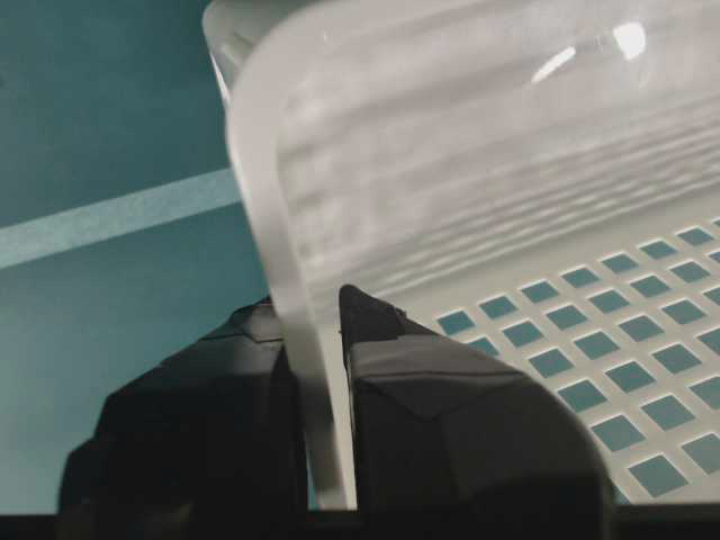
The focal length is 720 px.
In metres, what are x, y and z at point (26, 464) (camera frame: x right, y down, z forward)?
(-0.113, 0.070, 0.252)

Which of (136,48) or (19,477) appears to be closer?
(136,48)

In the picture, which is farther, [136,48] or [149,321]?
[149,321]

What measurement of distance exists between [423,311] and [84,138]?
0.120 metres

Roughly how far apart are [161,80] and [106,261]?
0.061 meters

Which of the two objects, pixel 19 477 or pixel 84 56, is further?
pixel 19 477

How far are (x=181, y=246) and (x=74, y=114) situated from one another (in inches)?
2.12

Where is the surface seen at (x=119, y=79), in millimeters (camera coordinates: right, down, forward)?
(-65, -53, 203)

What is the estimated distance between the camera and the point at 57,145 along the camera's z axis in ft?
0.674

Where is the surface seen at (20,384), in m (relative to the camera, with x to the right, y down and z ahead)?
(-0.108, 0.039, 0.237)

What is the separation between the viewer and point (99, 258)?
0.742 ft

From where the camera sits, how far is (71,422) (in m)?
0.250

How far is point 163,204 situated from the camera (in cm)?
22.5

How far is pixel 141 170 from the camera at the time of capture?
217 mm

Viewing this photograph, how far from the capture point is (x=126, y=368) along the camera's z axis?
0.248 meters

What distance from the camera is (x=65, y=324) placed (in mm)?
233

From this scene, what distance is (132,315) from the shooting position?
24.0 centimetres

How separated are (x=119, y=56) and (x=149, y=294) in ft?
0.256

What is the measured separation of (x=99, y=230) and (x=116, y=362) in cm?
5.1

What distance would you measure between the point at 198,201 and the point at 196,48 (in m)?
0.048

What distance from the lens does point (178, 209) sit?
0.747ft
